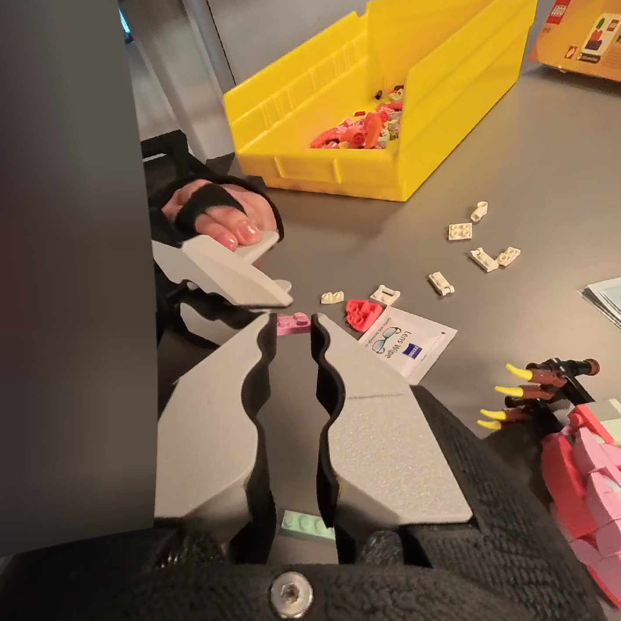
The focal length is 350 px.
Question: From the camera's point of view, which is nearer: pixel column 290, row 526 or pixel column 406, row 168?
Answer: Pixel column 290, row 526

Question: Is it the case that pixel column 614, row 373 lies farther from the camera than pixel column 169, row 483?
Answer: Yes

Question: Pixel column 486, row 237 to pixel column 614, row 373, how far?
Answer: ~132 mm

Question: how far away is pixel column 322, row 525 from the camera in this shot
Answer: ~157 mm

